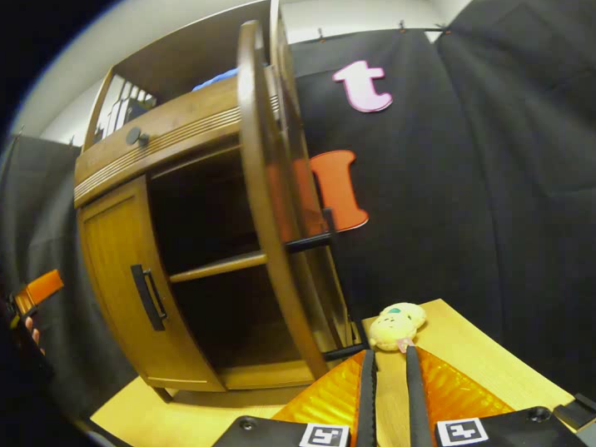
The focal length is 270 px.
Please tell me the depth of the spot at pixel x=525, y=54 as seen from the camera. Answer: 48.7 centimeters
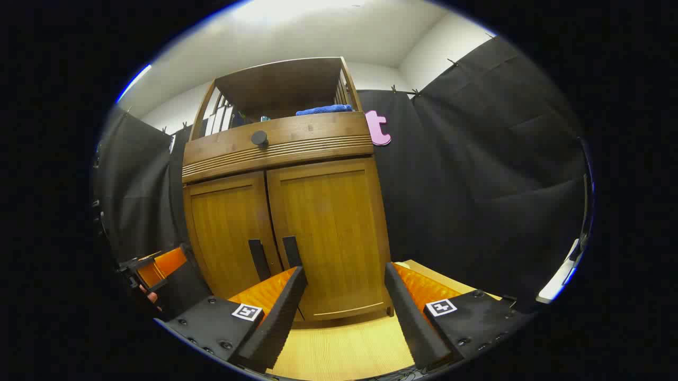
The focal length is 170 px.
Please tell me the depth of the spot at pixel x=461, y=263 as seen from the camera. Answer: 84.2 centimeters
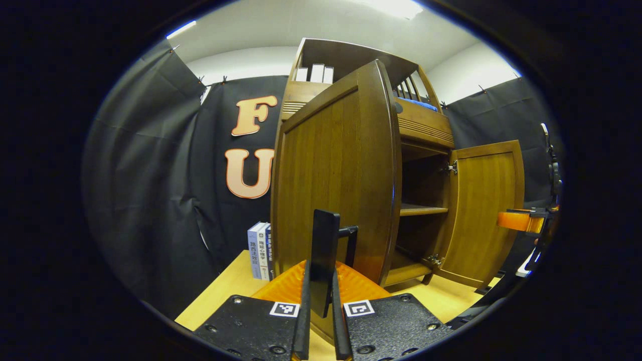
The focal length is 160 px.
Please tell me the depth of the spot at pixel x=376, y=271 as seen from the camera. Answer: 11.5 centimeters
